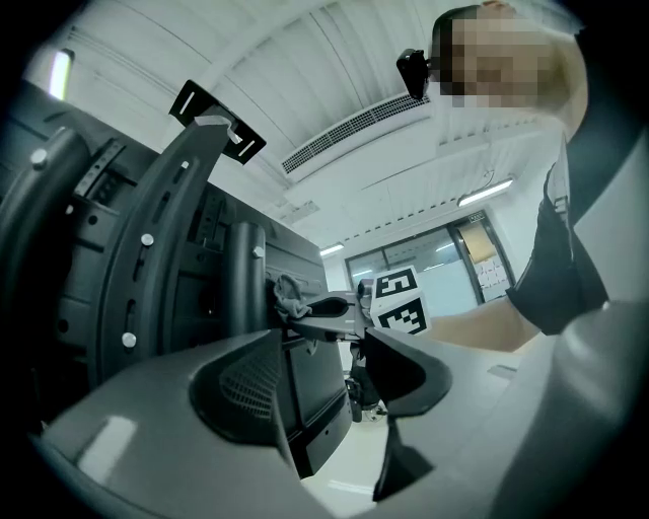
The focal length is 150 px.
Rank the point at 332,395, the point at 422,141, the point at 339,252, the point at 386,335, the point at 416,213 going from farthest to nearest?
the point at 339,252, the point at 416,213, the point at 422,141, the point at 332,395, the point at 386,335

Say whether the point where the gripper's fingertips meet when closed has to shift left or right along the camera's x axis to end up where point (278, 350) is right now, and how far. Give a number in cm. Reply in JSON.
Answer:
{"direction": "left", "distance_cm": 3.8}

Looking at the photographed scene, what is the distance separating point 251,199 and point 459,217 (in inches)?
164.26

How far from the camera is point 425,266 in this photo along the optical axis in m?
3.11

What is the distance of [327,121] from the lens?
1135 millimetres

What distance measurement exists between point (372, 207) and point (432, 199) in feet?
4.20

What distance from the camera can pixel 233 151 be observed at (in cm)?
34.9

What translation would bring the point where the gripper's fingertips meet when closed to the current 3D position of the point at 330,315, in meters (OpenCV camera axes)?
(0.001, 0.033, 0.106)

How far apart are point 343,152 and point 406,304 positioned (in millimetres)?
1450

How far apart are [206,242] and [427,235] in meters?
4.08

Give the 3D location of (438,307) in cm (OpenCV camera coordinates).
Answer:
(242.3, 108.2, 271.3)

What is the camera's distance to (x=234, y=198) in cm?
36.0

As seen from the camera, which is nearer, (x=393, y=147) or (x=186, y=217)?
(x=186, y=217)

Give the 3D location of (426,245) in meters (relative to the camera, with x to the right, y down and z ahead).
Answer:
(2.412, -0.255, 3.214)

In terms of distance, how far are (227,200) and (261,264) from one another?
0.28 metres

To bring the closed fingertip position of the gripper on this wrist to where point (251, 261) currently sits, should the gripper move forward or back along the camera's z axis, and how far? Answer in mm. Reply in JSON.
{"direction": "forward", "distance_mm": 48}

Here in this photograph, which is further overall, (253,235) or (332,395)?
(332,395)

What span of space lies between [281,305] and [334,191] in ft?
5.39

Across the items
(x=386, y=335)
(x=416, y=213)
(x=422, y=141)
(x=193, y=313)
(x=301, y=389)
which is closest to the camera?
(x=386, y=335)

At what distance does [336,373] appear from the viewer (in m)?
0.44

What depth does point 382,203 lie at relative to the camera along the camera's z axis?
2.50 meters

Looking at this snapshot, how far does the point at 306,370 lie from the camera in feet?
1.09

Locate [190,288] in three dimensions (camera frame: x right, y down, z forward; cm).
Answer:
(-14.2, 3.4, 13.1)

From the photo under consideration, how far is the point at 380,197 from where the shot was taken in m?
2.33

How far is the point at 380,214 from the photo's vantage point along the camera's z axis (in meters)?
2.83

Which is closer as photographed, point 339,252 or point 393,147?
point 393,147

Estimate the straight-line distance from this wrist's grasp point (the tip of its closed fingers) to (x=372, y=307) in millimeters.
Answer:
76
